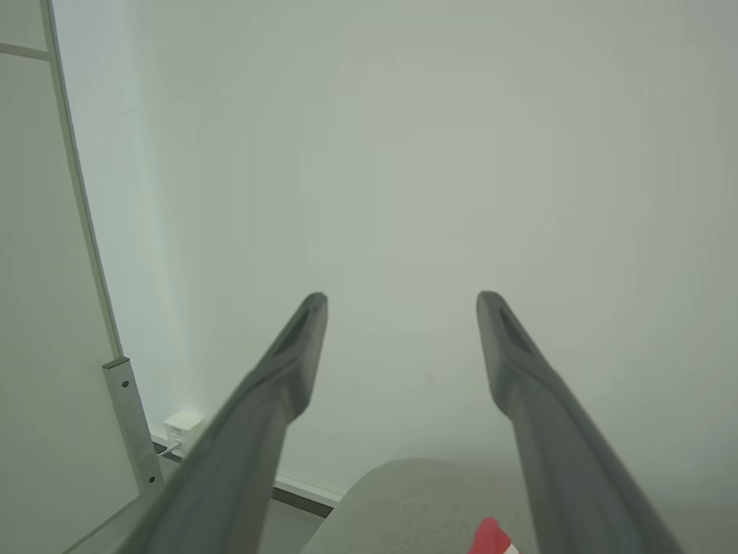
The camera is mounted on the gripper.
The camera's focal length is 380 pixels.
Query: Please tell me whether point <718, 515> or the white wall box at <182, 424> is farther from the camera.
a: point <718, 515>
b: the white wall box at <182, 424>
Result: b
Query: Can you tell me which is farther away, point <53, 265> or the grey metal post at <128, 415>?
a: the grey metal post at <128, 415>
b: point <53, 265>
Result: a
Query: which one closer to camera, point <264, 409> or point <127, 126>?
a: point <127, 126>
b: point <264, 409>
Result: b
Query: What distance is point <52, 490> from the camera at?
a: 1.11 metres
b: 1.83 metres
c: 0.67 metres
d: 0.40 metres
Result: c
Query: What distance is point <198, 55> from the camera at?
a: 0.66 metres
b: 0.41 metres
Result: a
Query: Estimate depth: point <44, 407>.
a: 0.66 metres
b: 1.15 metres
c: 0.38 metres
d: 2.00 metres
Result: a
Query: How much is the distance from point <53, 265> to the grey metal post at <128, 415>?
a: 0.58 metres
b: 0.11 metres
c: 0.19 metres
d: 0.33 metres
Result: d
